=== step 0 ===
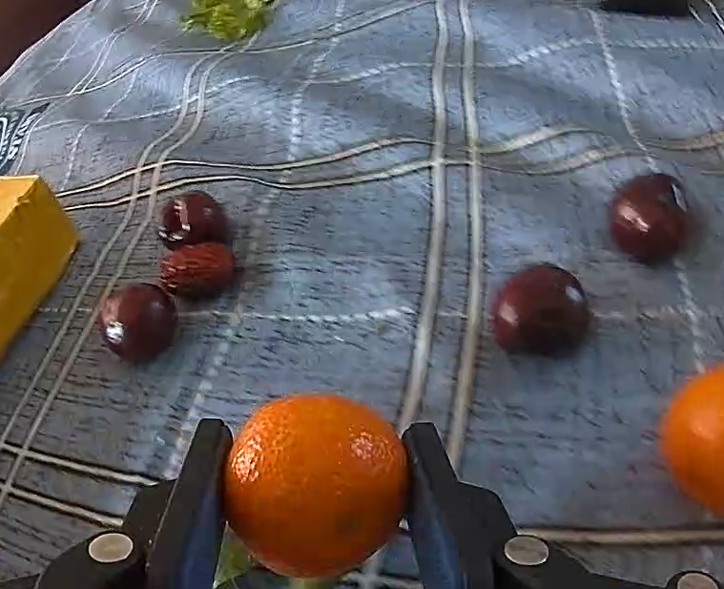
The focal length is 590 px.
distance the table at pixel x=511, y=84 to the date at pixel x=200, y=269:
160 millimetres
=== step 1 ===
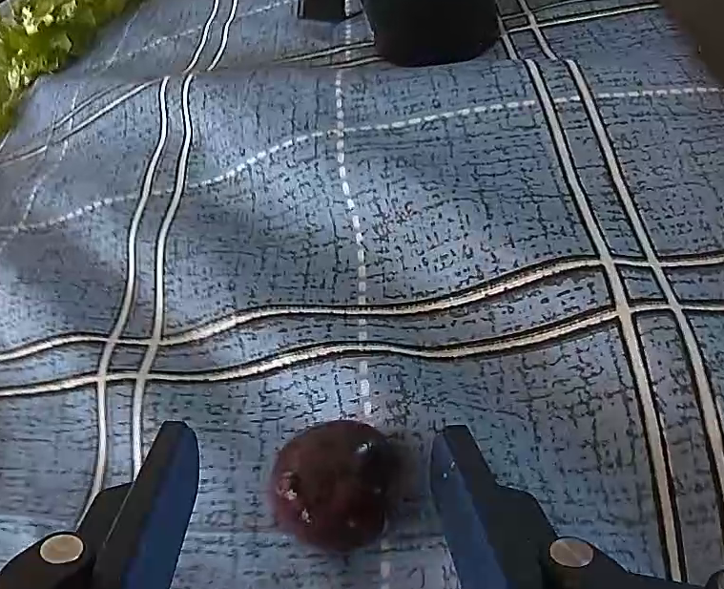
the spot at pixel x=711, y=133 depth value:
162 millimetres
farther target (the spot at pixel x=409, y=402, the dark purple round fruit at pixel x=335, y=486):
the spot at pixel x=409, y=402
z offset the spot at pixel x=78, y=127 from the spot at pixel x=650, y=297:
133 millimetres
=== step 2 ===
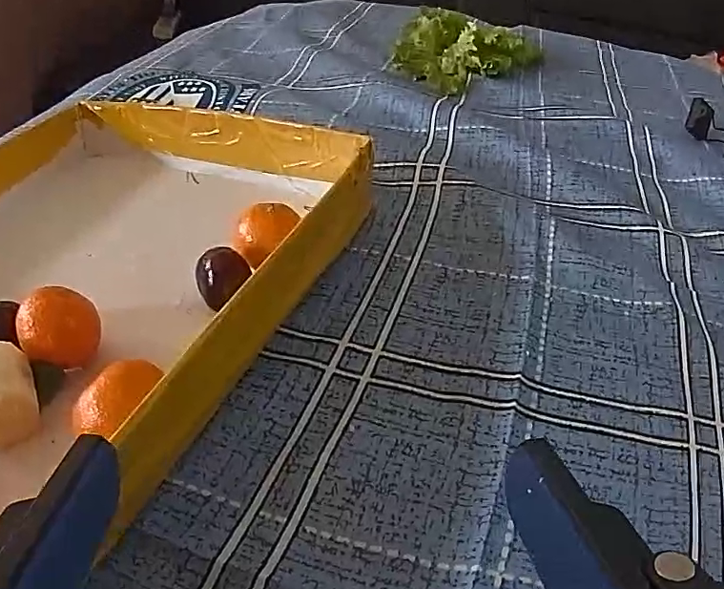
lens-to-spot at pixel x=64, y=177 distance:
353 millimetres
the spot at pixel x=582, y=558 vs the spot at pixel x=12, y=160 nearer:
the spot at pixel x=582, y=558
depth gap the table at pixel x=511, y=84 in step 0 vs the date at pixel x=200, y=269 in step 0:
42 millimetres
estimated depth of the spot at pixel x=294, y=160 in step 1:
198 millimetres
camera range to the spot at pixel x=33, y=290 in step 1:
202 millimetres
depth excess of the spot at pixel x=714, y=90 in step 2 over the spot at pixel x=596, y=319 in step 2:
271 millimetres
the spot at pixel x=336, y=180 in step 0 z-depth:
238 millimetres
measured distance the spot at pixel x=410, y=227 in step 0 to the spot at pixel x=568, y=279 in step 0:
70 millimetres
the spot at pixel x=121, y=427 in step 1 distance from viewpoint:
159 millimetres
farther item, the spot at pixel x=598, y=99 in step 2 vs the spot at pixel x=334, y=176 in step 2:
the spot at pixel x=598, y=99 in step 2
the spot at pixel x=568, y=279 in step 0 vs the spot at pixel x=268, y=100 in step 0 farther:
the spot at pixel x=268, y=100 in step 0
